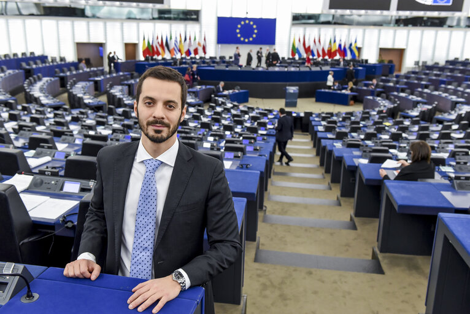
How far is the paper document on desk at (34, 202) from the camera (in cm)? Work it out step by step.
Opposite edges: (20, 197), (50, 197)
Real span ~ 25.3 cm
Apparent span = 50 - 20 = 30 px
Focal length ~ 380 px
Distance from the camera = focal length * real span / apparent span = 380 * 25.3 / 30 = 320.5 cm
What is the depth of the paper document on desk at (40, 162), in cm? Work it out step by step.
Opposite edges: (27, 161), (51, 159)
Real span ~ 31.0 cm
Apparent span = sqrt((51 - 27)**2 + (161 - 159)**2) = 24 px
Distance from the camera = focal length * real span / apparent span = 380 * 31.0 / 24 = 490.8 cm
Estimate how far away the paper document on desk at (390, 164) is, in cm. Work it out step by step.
Opposite edges: (382, 164), (400, 165)
Real span ~ 25.1 cm
Apparent span = sqrt((400 - 382)**2 + (165 - 164)**2) = 18 px
Distance from the camera = focal length * real span / apparent span = 380 * 25.1 / 18 = 529.9 cm
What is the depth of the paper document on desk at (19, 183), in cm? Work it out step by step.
Opposite edges: (2, 183), (33, 177)
Real span ~ 30.1 cm
Apparent span = sqrt((33 - 2)**2 + (183 - 177)**2) = 32 px
Distance from the camera = focal length * real span / apparent span = 380 * 30.1 / 32 = 357.4 cm
